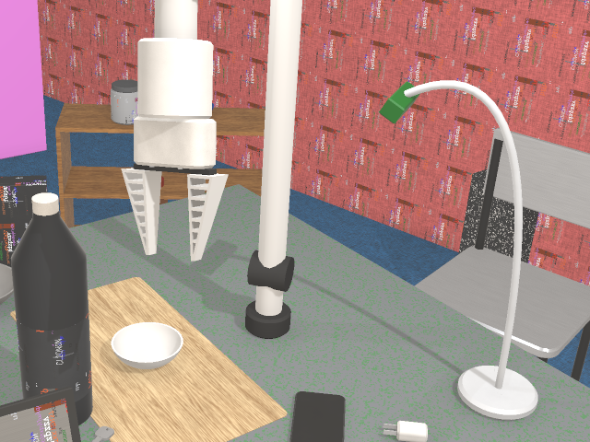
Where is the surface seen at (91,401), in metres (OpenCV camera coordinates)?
(-0.269, 0.239, 1.128)

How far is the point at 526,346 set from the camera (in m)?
2.195

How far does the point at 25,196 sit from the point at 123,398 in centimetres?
41.3

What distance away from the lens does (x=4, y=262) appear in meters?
1.429

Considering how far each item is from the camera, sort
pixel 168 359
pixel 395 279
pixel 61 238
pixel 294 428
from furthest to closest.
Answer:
pixel 395 279 > pixel 168 359 > pixel 294 428 > pixel 61 238

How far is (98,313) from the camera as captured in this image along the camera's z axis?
134.9cm

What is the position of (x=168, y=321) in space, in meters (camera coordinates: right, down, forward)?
(-0.200, 0.159, 1.342)

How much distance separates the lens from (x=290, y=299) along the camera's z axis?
1429 mm

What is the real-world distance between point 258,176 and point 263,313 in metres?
1.367

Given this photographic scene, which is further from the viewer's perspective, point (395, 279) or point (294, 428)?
point (395, 279)

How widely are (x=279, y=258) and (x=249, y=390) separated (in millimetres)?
202

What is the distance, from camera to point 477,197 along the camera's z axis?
2.873m

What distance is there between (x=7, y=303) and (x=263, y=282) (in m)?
0.419

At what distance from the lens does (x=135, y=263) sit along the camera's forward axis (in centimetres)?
150.1

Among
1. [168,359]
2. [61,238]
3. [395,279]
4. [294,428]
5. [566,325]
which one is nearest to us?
[61,238]

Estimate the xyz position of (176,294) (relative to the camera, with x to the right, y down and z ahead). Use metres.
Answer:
(-0.197, 0.122, 1.419)

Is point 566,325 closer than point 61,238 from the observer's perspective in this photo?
No

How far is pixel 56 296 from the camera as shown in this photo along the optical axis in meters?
1.009

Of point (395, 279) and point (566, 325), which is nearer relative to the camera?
point (395, 279)

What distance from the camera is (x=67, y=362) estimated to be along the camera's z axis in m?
1.056

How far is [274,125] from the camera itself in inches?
46.19

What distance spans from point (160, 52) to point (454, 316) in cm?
78.9

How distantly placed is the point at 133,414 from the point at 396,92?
0.548 metres
